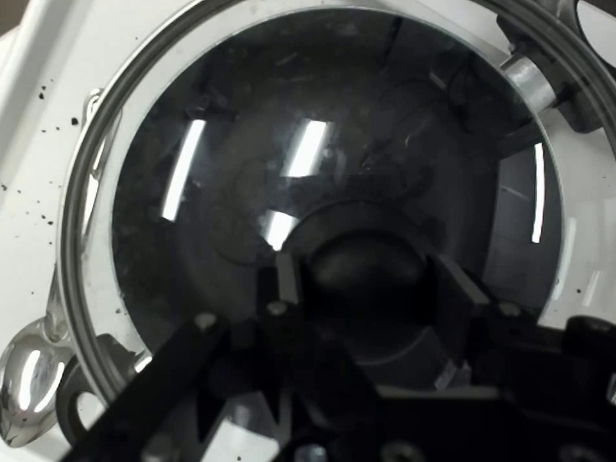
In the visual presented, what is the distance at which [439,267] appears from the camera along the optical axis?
6.38 inches

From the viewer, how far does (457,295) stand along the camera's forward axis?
0.146 meters

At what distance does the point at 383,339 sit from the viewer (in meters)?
0.153

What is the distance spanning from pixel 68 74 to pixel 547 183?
319 millimetres

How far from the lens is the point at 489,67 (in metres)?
0.200

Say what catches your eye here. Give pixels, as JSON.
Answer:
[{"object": "glass lid", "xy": [260, 179]}]

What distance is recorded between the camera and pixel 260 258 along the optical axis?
20.2 cm

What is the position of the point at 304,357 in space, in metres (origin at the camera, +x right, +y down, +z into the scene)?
(-0.001, 0.027, 0.099)

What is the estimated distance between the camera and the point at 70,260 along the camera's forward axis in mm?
200

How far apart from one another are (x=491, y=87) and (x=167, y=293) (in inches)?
6.40

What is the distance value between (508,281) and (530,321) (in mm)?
81

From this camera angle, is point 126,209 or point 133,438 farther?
point 126,209

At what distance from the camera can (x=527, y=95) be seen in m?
0.202

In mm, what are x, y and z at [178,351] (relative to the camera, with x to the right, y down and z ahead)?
(-30, 27, 105)

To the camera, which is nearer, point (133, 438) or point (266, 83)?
point (133, 438)

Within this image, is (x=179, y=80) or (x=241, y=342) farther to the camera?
(x=179, y=80)

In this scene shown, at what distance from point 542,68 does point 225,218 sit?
14.6cm

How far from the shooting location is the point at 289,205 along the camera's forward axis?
0.201m
